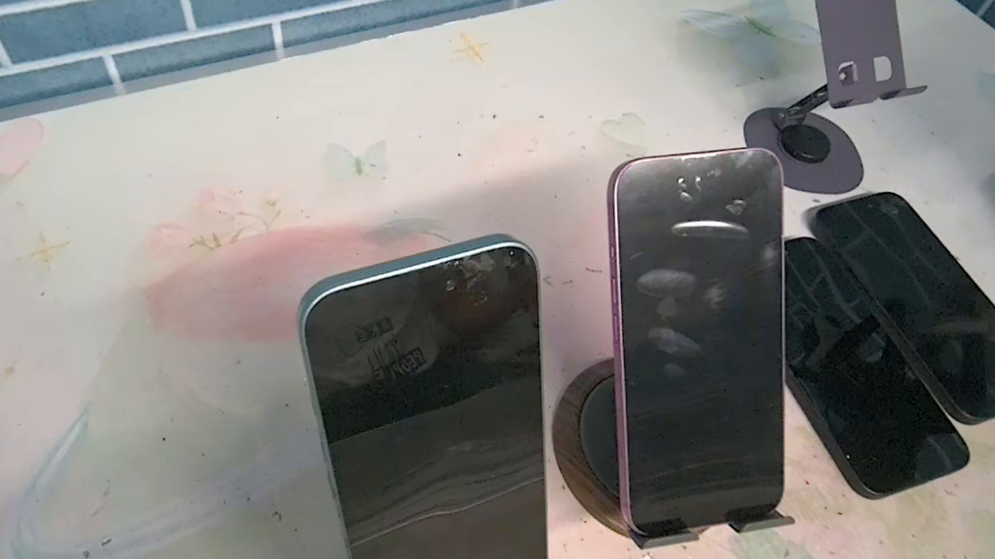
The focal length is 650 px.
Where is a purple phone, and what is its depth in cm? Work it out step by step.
Position in the image: (693, 208)
Edge pixels: (694, 153), (702, 525)
Size in pixels = sqrt((702 - 694)^2 + (525 - 153)^2) = 372 px
True size: about 14.4 cm
Distance = focal length * true size / size in pixels = 650 * 14.4 / 372 = 25.2 cm
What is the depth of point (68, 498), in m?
0.301
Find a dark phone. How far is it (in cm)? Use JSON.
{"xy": [977, 364], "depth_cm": 37.2}
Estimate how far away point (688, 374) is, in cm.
26.1
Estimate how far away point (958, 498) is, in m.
0.335
